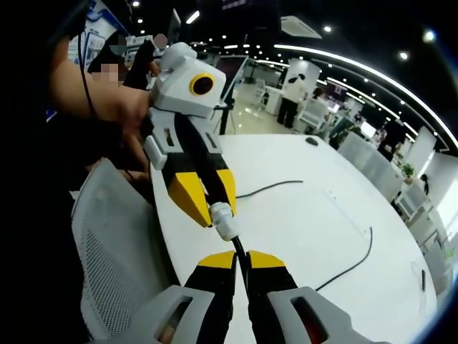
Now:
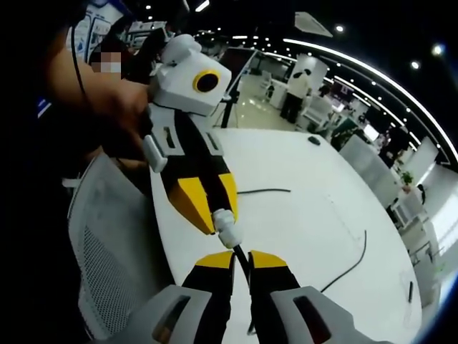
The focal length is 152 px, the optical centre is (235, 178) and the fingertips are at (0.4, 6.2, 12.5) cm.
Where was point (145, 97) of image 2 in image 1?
[146, 101]
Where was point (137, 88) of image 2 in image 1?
[138, 94]
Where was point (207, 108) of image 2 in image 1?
[204, 110]
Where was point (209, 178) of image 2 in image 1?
[207, 173]
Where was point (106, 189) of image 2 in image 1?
[109, 191]
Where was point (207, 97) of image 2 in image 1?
[204, 99]
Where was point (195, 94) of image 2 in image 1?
[192, 97]
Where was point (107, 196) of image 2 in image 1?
[111, 198]
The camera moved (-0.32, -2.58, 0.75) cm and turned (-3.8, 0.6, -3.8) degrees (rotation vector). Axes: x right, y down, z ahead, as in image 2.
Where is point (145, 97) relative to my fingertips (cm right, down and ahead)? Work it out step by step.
Same point in image 1: (146, 101)
Lens distortion: too large to triangulate
Depth ~ 14.0 cm
Right of the camera ~ -10.9 cm
Down from the camera ~ -9.8 cm
Offset = (right, down, depth) - fingertips = (-10.9, -9.8, 14.0) - (0.4, 6.2, 12.5) = (-11.3, -16.0, 1.5) cm
Between the fingers? no
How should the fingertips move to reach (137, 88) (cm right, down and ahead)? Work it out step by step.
Same point in image 1: (138, 94)
Lens distortion: too large to triangulate
Depth ~ 13.6 cm
Right of the camera ~ -12.4 cm
Down from the camera ~ -11.3 cm
Offset = (right, down, depth) - fingertips = (-12.4, -11.3, 13.6) - (0.4, 6.2, 12.5) = (-12.8, -17.5, 1.1) cm
Between the fingers? no
